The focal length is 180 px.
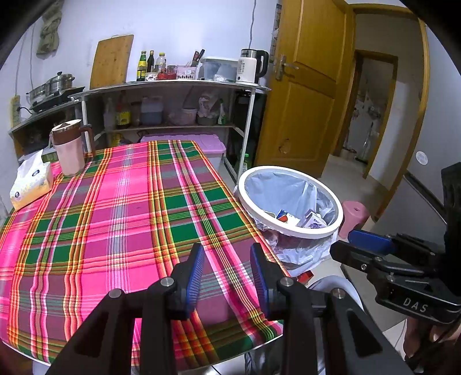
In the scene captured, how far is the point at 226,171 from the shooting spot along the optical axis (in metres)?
1.470

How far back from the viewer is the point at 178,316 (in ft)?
0.217

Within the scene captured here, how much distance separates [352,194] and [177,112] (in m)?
1.823

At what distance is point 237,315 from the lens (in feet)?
0.542

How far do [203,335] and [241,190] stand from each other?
263 mm

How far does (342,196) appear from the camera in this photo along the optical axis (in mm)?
1467

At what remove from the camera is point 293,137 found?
48.37 inches

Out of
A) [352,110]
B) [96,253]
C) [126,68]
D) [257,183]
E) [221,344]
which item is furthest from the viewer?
[352,110]

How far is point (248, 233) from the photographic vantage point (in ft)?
0.880

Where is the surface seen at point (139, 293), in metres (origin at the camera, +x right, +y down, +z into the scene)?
(-0.045, 0.046, 0.071)

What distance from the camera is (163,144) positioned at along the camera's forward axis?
50.5 centimetres

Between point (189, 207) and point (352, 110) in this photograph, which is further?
point (352, 110)

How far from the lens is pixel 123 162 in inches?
15.72

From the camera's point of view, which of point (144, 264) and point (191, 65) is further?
point (191, 65)

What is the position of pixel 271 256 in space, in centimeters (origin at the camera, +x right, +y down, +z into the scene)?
(6.1, 7.8, 23.7)

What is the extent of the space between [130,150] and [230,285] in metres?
0.467

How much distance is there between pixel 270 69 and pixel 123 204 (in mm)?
1164

